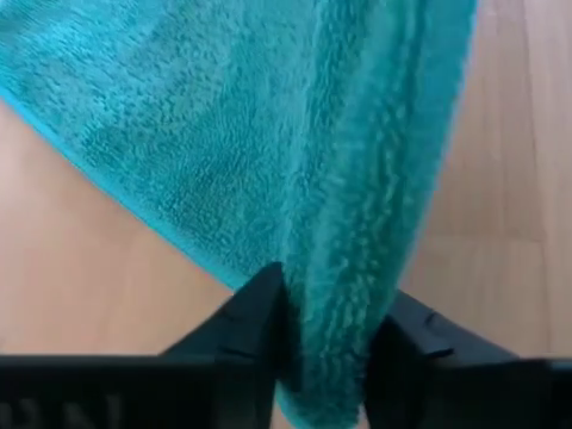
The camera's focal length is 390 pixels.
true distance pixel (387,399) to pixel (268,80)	13 cm.
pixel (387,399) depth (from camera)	7 cm.
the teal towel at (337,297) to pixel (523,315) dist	7 cm.
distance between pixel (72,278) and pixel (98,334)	3 cm.
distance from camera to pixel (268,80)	16 cm.
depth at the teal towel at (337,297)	8 cm.
